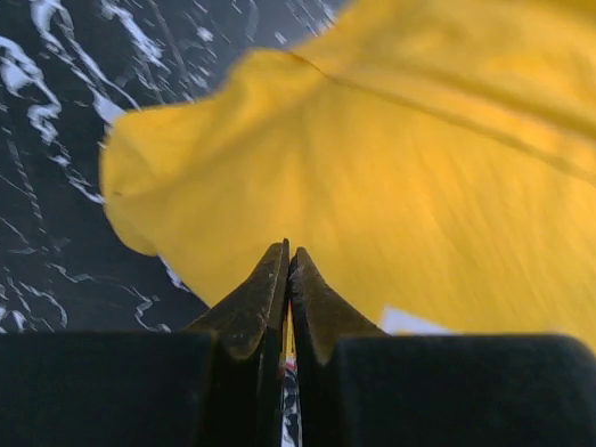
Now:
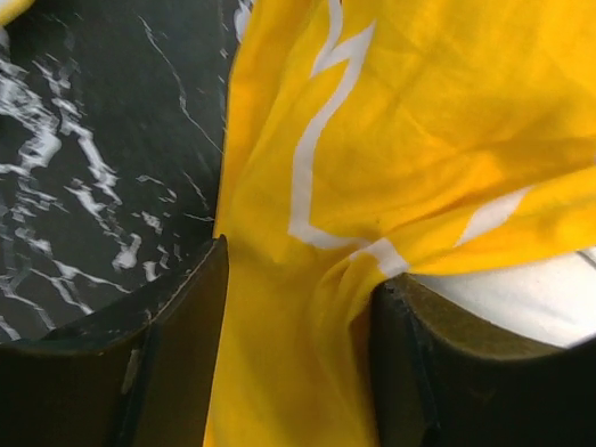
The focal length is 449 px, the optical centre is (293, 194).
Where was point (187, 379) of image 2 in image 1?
on the gripper
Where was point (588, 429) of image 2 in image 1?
on the gripper
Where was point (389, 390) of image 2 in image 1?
on the gripper
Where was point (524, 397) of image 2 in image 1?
on the gripper
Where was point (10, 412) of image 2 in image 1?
on the gripper
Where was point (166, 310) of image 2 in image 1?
on the gripper
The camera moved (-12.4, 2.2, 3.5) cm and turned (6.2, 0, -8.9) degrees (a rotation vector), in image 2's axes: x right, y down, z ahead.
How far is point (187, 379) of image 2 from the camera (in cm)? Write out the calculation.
In image 1: it moves with the camera, so can't triangulate
Depth ≈ 9.7 cm
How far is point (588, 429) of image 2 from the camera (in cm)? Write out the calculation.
In image 1: it moves with the camera, so can't triangulate
Depth ≈ 3.7 cm
